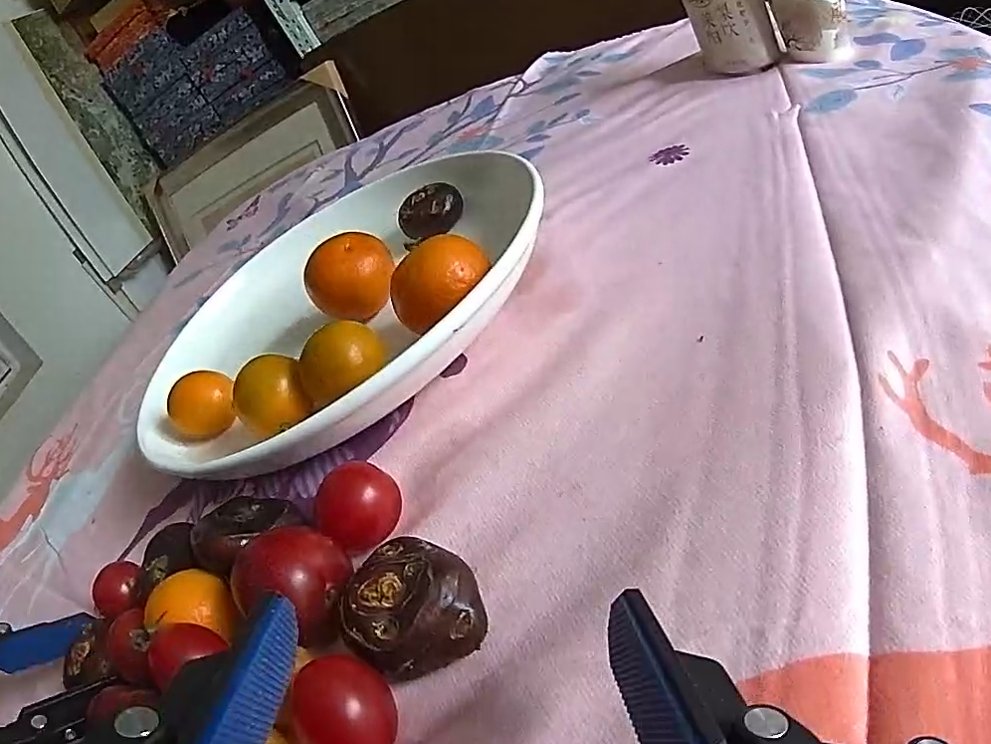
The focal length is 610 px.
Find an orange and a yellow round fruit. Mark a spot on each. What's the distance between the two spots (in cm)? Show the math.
Orange: at (442, 268), depth: about 23.7 cm
Yellow round fruit: at (342, 354), depth: about 24.0 cm
Gap across the image: about 5.2 cm
Depth gap = 24.0 - 23.7 = 0.3 cm
Straight-line distance = sqrt(gap across the image^2 + depth gap^2) = sqrt(5.2^2 + 0.3^2) = 5.2 cm
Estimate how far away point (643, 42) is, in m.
0.511
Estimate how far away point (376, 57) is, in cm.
112.1
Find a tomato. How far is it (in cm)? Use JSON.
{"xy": [342, 704], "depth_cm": 14.4}
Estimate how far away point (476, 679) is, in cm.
15.7
